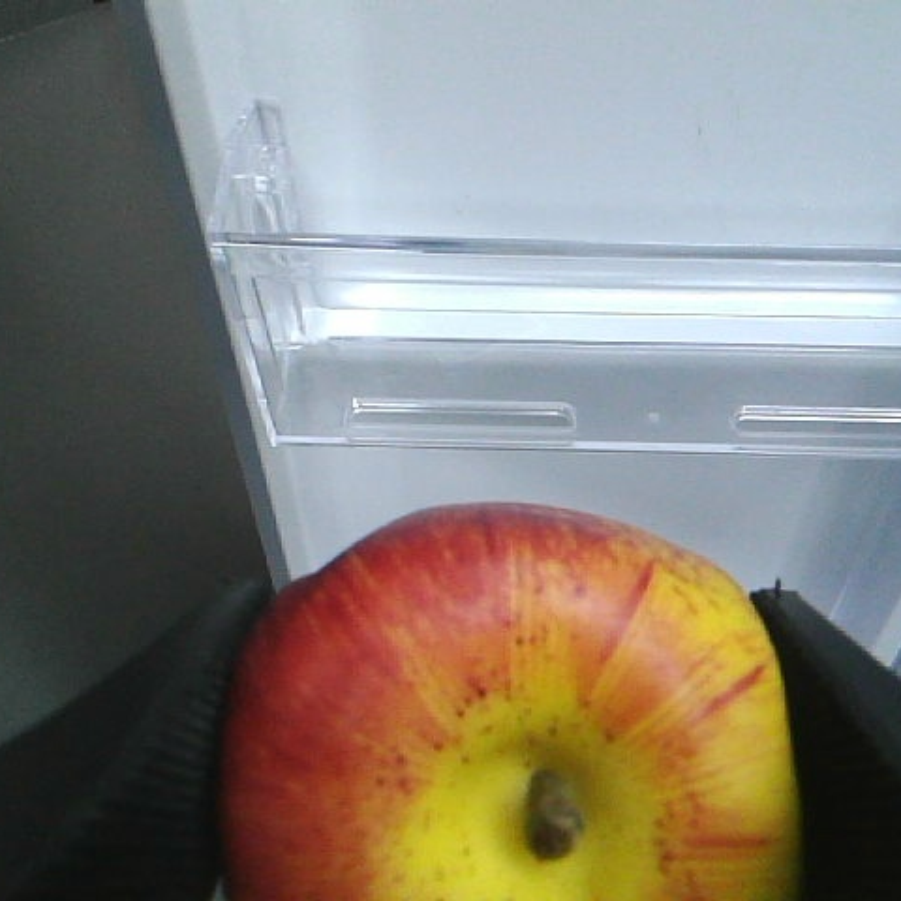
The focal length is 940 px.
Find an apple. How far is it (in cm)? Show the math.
Position in the image: (513, 702)
Edge pixels: (229, 702), (783, 702)
Size in pixels = 783 - 229 = 554 px
Actual size ≈ 5.7 cm
Distance from the camera = focal length × actual size / size in pixels = 940 × 5.7 / 554 = 9.7 cm
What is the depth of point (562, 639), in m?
0.09
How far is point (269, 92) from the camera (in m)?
0.32
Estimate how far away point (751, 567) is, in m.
0.55
